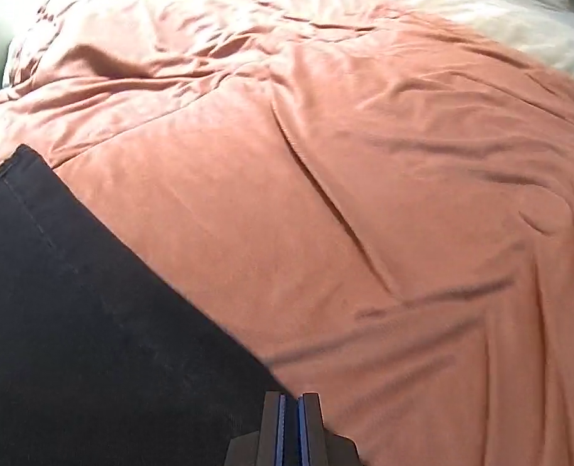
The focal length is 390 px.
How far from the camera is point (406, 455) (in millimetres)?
180

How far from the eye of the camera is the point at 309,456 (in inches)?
3.12

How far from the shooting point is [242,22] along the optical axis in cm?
42.9

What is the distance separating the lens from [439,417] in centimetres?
19.6

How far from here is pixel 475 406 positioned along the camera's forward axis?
0.200 meters

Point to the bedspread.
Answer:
(419, 195)

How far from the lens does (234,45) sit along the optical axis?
0.414 meters

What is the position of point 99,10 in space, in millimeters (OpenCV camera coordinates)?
(-238, -302, 397)

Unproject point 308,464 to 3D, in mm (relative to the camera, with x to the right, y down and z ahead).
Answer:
(5, 53, 78)

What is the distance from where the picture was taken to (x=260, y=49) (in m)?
0.428

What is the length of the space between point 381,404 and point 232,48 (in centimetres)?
39.9

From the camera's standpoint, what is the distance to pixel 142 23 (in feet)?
1.281

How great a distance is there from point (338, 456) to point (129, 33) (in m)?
0.468

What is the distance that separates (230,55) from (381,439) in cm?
40.9

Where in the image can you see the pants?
(42, 353)
